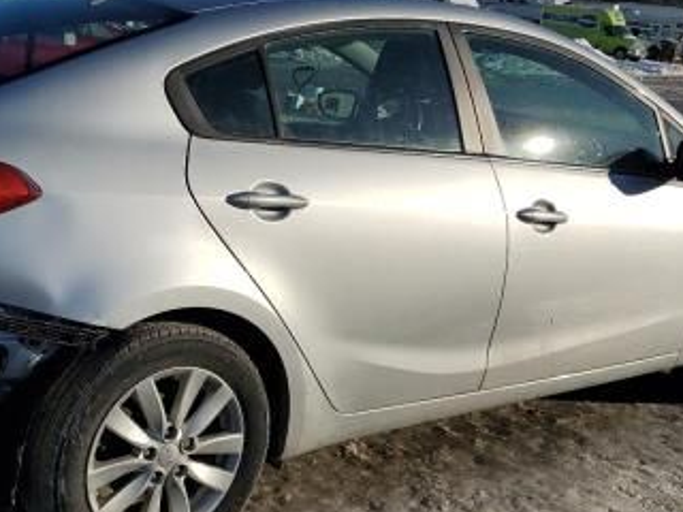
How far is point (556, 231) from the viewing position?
11.9 feet

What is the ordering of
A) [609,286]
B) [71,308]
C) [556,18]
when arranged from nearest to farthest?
1. [71,308]
2. [609,286]
3. [556,18]

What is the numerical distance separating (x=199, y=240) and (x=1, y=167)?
0.52 metres

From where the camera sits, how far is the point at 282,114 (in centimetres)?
307

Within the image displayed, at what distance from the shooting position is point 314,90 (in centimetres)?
319

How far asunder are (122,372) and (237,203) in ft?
1.77

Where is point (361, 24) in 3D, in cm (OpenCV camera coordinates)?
(6, -70, 338)

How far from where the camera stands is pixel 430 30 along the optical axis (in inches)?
139

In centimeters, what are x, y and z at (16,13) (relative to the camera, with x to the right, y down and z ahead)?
(-101, -75, 336)

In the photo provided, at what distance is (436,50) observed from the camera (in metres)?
3.53

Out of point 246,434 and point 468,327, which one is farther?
point 468,327

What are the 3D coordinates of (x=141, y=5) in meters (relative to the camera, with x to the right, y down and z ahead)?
(-0.59, -0.74, 3.25)

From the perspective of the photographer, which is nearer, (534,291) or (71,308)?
(71,308)

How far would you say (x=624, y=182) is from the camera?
12.9 ft

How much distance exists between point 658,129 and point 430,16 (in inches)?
44.5

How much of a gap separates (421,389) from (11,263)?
1.43 meters

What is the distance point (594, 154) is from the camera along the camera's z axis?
3.91 metres

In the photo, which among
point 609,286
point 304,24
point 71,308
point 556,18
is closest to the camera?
point 71,308

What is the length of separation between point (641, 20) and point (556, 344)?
51998 millimetres

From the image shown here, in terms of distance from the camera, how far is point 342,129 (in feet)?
10.5

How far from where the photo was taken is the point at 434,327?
335 cm

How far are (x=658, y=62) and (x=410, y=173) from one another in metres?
47.0
